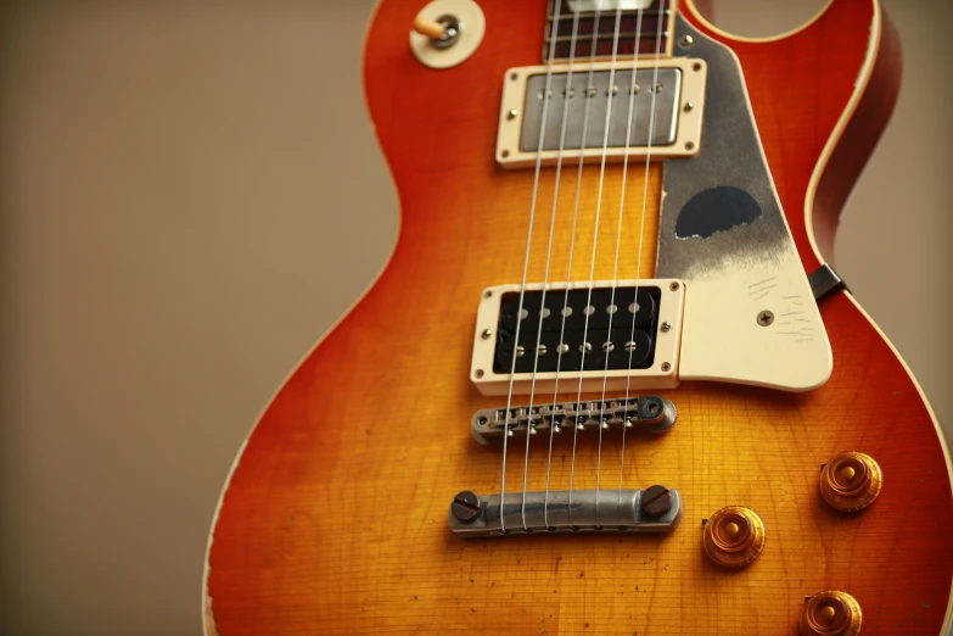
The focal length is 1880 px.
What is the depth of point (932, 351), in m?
1.18
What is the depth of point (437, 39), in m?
0.97
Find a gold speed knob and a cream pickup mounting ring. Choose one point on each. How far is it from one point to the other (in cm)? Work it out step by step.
Gold speed knob: at (734, 536), depth ≈ 77.4 cm
Cream pickup mounting ring: at (579, 335), depth ≈ 84.1 cm
Difference across the image ≈ 10.1 cm
Depth difference = 84.1 - 77.4 = 6.7 cm
Total distance = √(difference across the image² + depth difference²) = √(10.1² + 6.7²) = 12.1 cm
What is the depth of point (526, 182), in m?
0.92
